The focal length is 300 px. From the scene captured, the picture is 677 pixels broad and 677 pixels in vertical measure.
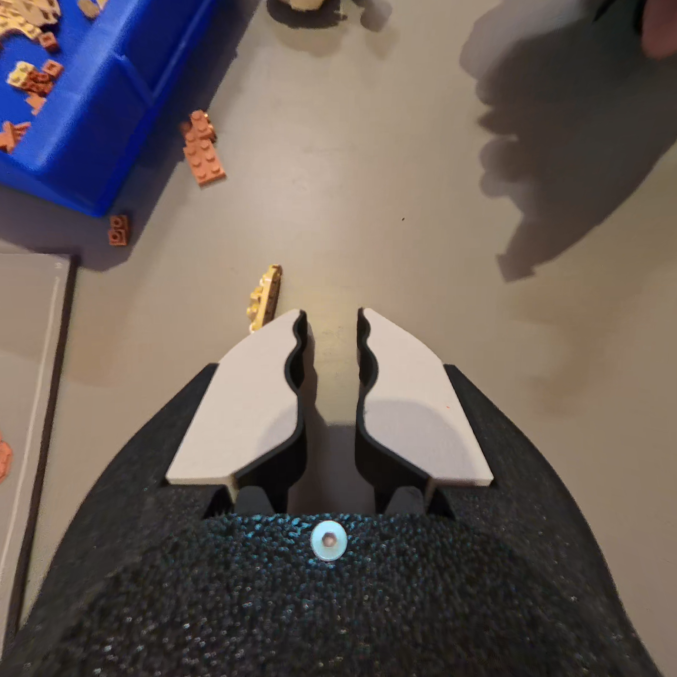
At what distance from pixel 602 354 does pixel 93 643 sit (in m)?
0.205

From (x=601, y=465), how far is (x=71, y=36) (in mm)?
380

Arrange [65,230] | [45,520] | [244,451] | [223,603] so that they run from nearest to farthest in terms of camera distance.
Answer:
1. [223,603]
2. [244,451]
3. [45,520]
4. [65,230]

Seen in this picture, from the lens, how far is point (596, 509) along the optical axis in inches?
5.59

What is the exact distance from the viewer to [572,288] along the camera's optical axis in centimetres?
16.1

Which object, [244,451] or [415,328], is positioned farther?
[415,328]

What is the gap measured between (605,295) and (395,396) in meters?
0.152

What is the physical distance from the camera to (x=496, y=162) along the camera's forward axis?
0.173 meters

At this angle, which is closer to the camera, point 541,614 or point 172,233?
point 541,614

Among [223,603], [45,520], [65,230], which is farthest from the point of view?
[65,230]

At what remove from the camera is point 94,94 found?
11.9 cm

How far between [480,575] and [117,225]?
205mm

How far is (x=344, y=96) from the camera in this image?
17.8 centimetres

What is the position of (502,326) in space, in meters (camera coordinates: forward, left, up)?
(0.157, -0.085, 0.006)

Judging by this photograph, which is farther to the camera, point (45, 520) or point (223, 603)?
point (45, 520)

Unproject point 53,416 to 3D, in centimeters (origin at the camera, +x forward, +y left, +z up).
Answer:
(14.4, 14.0, -3.8)

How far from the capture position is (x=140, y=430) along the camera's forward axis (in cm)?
7.1

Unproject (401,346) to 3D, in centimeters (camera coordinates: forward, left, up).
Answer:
(10.2, -2.1, -0.3)

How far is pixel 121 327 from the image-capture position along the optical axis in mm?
152

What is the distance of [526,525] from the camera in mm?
56

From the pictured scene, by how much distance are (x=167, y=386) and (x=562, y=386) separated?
0.651 ft

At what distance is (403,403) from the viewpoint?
0.262ft

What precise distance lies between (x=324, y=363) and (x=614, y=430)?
145 mm
